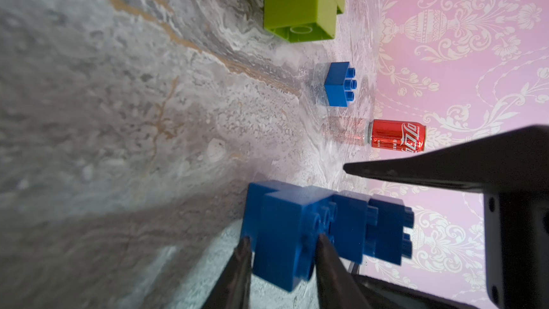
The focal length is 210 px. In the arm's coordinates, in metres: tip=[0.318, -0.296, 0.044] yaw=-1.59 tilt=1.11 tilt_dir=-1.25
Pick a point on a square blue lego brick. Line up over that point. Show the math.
Square blue lego brick: pixel (341, 84)
Going straight down, the gripper lands at: (285, 245)
Error right in the picture ≈ 0.137 m
Error up in the picture ≈ 0.067 m
Picture right, in the arm's axes = (cos(yaw), sin(yaw)) = (cos(-1.59), sin(-1.59)) = (-0.019, -1.000)
Picture up, in the arm's axes = (-sin(yaw), cos(yaw)) = (1.000, -0.019)
Move = error right * picture right + error up * picture up = 0.137 * (-0.019, -1.000) + 0.067 * (1.000, -0.019) = (0.064, -0.138) m
Target = tip + move = (0.318, -0.296) + (0.064, -0.138) = (0.382, -0.434) m
Length of the move = sqrt(0.064^2 + (-0.138)^2) = 0.152 m
Lined up already (within 0.02 m)? 0.152 >= 0.02, so no
